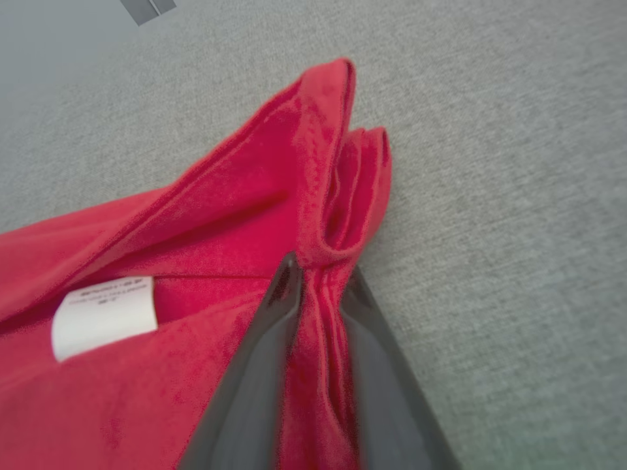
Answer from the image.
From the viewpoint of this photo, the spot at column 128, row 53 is 22.3cm away.
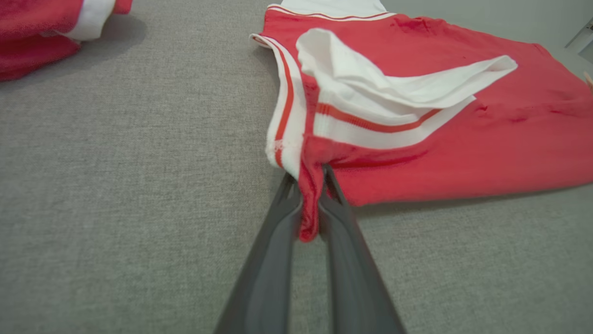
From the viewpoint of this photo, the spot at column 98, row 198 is 11.3cm away.
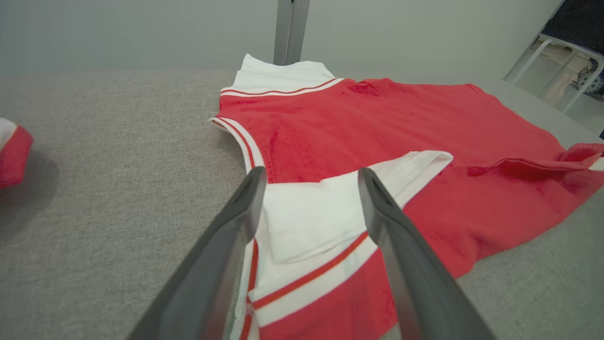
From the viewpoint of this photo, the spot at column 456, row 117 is 29.6cm away.
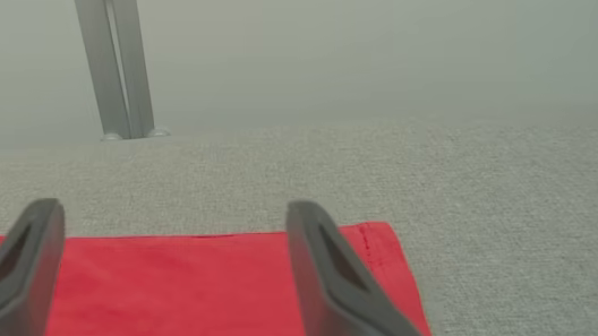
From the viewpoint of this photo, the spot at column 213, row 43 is 71.8cm away.
